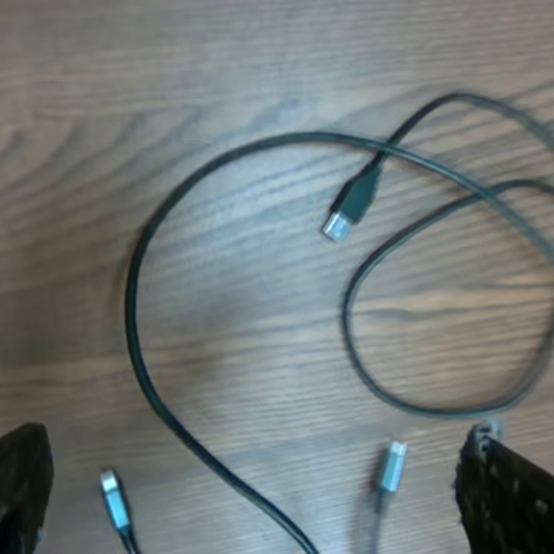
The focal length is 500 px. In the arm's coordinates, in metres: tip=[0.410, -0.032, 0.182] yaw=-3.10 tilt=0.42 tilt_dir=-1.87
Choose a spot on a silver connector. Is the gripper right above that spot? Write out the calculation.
Silver connector: pixel (391, 471)
Going straight down, the gripper lands at: (210, 319)
Error right in the image ≈ 0.106 m
Error up in the image ≈ -0.091 m
Image right, in the arm's axes = (cos(yaw), sin(yaw)) = (cos(-3.10), sin(-3.10)) = (-0.999, -0.042)
Image up, in the arm's axes = (-sin(yaw), cos(yaw)) = (0.042, -0.999)
Move = error right × image right + error up × image up = 0.106 × (-0.999, -0.042) + (-0.091) × (0.042, -0.999) = (-0.110, 0.086) m
New position = tip + move = (0.410, -0.032) + (-0.110, 0.086) = (0.300, 0.054) m
Distance to move = √((-0.110)² + 0.086²) = 0.140 m
Lined up (within 0.02 m)? 0.140 ≥ 0.02, so no
